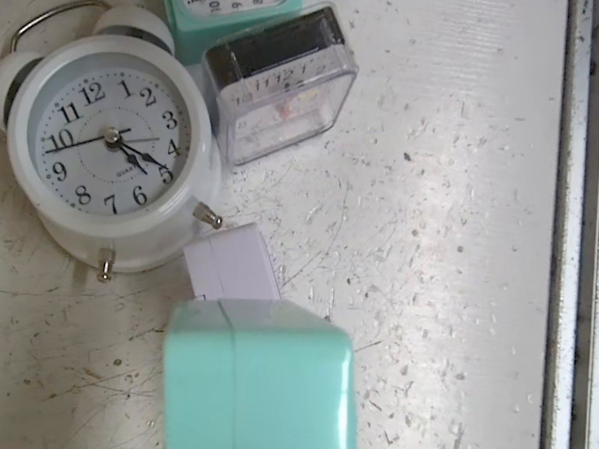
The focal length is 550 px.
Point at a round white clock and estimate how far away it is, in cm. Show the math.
Position in the image: (96, 111)
Edge pixels: (17, 180), (198, 90)
Size in the image = sqrt((198 - 17)**2 + (180 - 90)**2) = 202 px
Real size ~ 7.7 cm
Depth = focal length * real size / size in the image = 550 * 7.7 / 202 = 21.0 cm
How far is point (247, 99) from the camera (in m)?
0.218
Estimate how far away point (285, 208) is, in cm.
26.4
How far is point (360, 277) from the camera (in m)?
0.263
